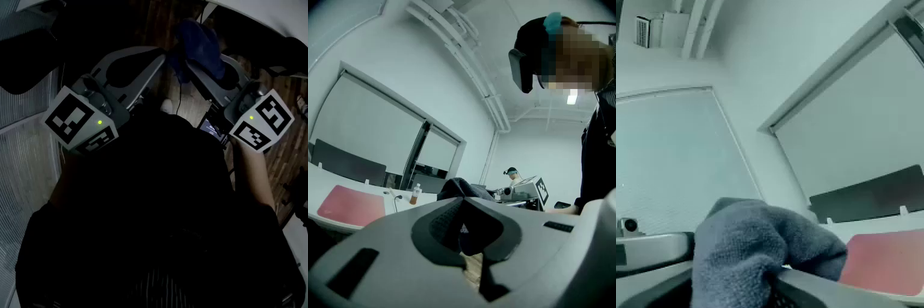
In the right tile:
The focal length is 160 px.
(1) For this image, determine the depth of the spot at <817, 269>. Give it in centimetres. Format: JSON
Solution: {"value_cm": 9}
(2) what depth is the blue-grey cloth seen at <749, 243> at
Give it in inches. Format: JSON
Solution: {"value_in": 3}
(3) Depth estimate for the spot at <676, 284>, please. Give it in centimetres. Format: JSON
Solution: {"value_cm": 5}
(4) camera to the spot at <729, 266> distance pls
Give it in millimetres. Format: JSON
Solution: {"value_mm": 63}
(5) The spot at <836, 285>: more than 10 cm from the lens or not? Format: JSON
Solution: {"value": false}
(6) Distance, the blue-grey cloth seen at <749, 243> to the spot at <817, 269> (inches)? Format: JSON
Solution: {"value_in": 2}
